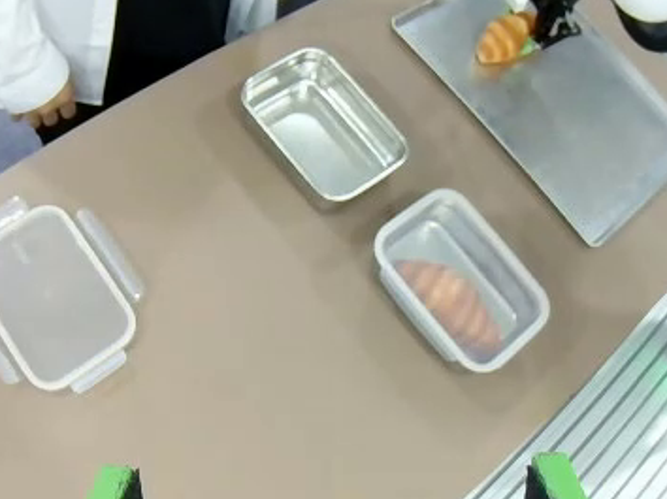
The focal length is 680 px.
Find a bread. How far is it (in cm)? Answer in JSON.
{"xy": [504, 38], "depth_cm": 86.7}
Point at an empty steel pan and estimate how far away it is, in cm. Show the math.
Location: (321, 127)
Edge pixels: (271, 66), (376, 185)
Size in pixels = √((376 - 271)² + (185 - 66)²) = 159 px
Actual size ≈ 18.8 cm
Depth = focal length × actual size / size in pixels = 680 × 18.8 / 159 = 80.4 cm
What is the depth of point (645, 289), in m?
0.83
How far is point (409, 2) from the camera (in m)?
0.91
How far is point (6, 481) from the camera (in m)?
0.62
